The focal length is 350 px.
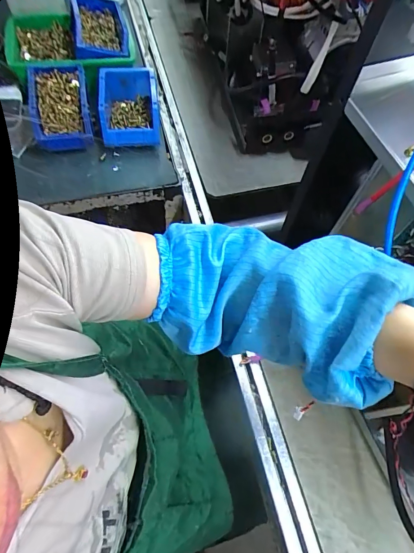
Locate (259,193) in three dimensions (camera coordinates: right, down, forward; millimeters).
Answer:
(107, -170, 722)

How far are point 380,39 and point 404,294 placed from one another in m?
0.229

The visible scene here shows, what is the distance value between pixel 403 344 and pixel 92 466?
9.28 inches

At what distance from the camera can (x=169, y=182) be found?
66.1 centimetres

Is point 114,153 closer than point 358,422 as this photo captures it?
No

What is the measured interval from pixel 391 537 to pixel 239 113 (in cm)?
78.7

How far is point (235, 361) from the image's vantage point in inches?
21.81

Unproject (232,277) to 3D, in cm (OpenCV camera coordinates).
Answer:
(2.0, 0.1, 28.1)

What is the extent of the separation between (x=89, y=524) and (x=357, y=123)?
40.0cm

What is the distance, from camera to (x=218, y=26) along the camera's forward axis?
2.764ft

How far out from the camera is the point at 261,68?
0.696 m

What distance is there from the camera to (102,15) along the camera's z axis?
732 millimetres

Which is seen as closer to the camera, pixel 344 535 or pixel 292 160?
pixel 344 535

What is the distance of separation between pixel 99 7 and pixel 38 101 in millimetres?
277

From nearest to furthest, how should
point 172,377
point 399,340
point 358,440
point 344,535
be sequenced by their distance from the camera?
point 399,340, point 344,535, point 358,440, point 172,377

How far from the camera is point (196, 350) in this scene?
30.6 centimetres

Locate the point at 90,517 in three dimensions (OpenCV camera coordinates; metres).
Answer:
(-0.084, 0.173, 0.255)

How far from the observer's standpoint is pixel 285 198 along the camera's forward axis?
28.64 inches

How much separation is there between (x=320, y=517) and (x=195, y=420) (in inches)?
10.39

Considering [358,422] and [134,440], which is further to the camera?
[358,422]

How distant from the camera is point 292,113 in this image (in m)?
0.720

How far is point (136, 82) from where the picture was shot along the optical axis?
70.7cm

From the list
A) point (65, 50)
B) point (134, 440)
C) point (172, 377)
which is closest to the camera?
point (134, 440)
